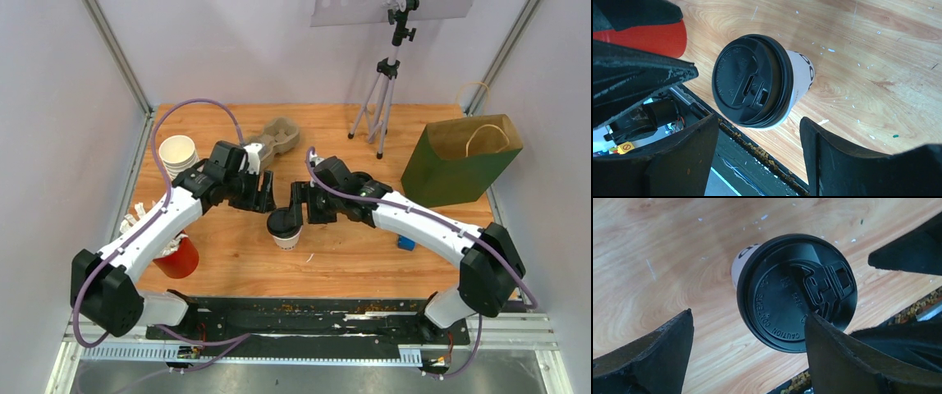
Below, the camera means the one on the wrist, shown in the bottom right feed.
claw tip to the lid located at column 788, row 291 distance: 4.8 centimetres
